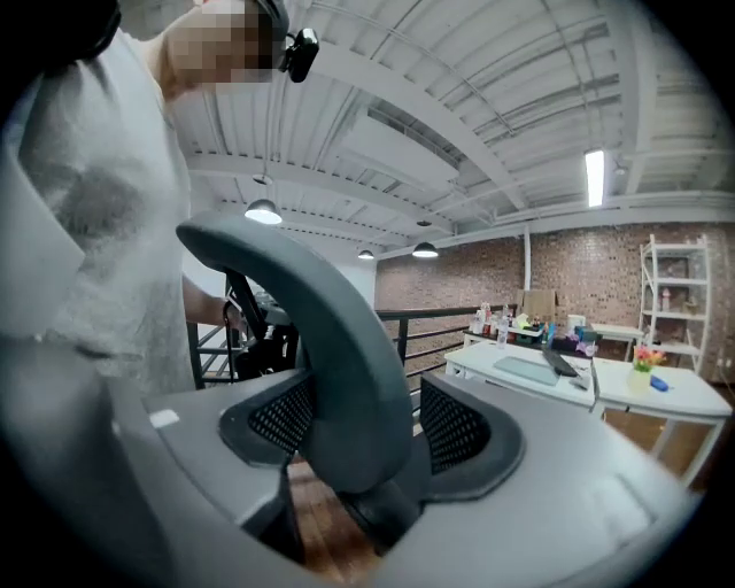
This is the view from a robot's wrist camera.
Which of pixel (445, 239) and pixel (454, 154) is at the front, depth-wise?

pixel (454, 154)

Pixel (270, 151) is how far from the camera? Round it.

6 feet

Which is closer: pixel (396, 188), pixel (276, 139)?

pixel (276, 139)

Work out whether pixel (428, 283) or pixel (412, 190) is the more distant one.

pixel (428, 283)

